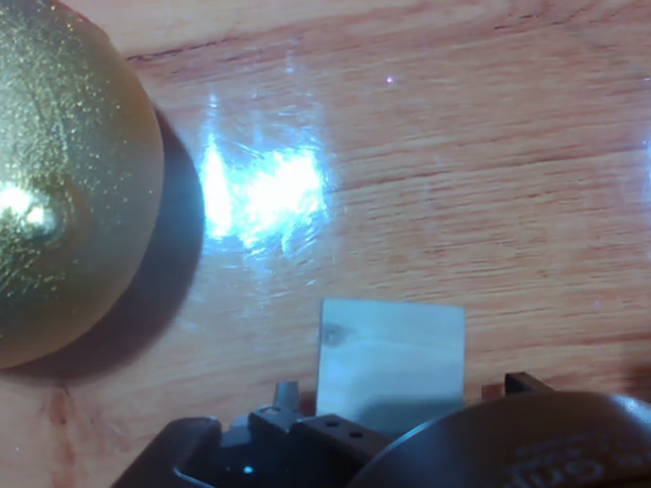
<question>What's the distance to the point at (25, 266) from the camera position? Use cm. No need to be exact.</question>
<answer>Approximately 16cm</answer>
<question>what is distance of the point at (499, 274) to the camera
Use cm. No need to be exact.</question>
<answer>Approximately 27cm</answer>
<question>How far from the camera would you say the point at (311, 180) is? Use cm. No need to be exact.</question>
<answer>Approximately 27cm</answer>
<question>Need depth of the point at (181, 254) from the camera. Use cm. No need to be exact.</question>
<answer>Approximately 26cm</answer>
